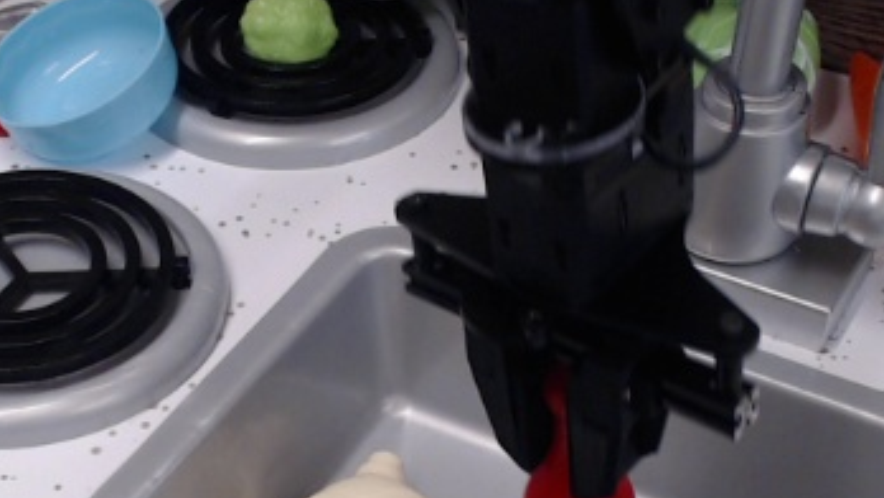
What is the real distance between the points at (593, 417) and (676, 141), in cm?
6.8
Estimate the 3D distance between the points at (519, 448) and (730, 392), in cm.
7.4
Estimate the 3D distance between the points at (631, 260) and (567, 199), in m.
0.034
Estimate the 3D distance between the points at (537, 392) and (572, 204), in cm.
8.2
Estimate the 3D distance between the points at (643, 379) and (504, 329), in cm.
3.7
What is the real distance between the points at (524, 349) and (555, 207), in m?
0.060
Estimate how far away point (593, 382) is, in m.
0.364
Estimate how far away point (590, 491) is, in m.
0.397
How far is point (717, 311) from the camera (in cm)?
34.8
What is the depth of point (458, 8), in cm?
32.7
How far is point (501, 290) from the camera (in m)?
0.381
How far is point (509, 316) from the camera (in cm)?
38.2
